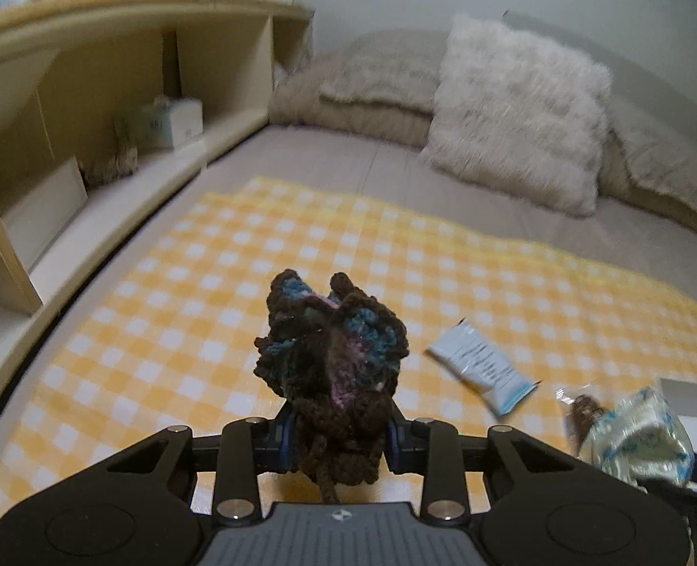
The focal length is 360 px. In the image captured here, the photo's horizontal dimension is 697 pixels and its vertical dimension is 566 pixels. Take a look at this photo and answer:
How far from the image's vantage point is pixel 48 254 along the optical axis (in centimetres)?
31.1

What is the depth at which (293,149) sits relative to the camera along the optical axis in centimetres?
63.9

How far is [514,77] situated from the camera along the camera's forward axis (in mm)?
528

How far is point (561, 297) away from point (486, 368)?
18.5 centimetres

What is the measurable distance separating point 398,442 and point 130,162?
1.841 ft

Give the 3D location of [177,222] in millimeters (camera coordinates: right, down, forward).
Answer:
(-211, -80, 403)

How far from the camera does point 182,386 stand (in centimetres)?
23.5

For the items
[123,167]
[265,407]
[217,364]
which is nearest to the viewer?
[265,407]

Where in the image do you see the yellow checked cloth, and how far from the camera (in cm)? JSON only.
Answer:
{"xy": [199, 284], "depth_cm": 32.5}

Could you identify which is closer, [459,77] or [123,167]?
[123,167]

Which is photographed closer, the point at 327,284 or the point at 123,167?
the point at 327,284

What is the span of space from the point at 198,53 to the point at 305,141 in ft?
1.287

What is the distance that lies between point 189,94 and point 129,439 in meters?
0.855

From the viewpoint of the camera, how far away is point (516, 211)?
1.815 feet

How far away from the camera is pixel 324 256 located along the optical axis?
0.389m

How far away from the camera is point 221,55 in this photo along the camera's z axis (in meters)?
0.681

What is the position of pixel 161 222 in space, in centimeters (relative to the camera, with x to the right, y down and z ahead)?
(-23.6, -8.3, 40.6)

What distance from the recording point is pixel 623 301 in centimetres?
38.8
